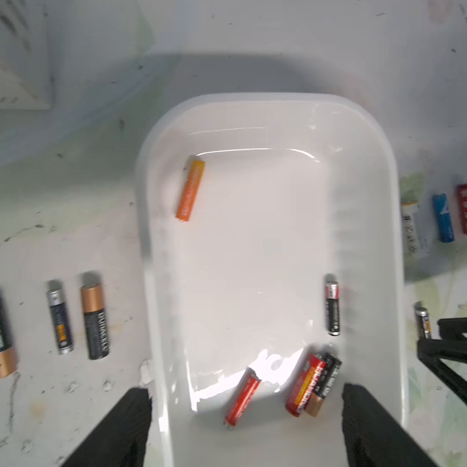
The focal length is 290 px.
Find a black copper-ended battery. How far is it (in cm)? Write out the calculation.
Position in the image: (91, 291)
Endpoints: (91, 284), (99, 358)
Apparent size = √((99 - 91)² + (358 - 284)²) = 74 px
True size ≈ 4.9 cm
Depth = focal length · true size / apparent size = 290 · 4.9 / 74 = 19.2 cm
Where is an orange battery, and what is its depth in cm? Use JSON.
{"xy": [198, 167], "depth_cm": 21.7}
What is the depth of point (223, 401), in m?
0.23
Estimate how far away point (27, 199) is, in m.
0.20
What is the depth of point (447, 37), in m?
0.27
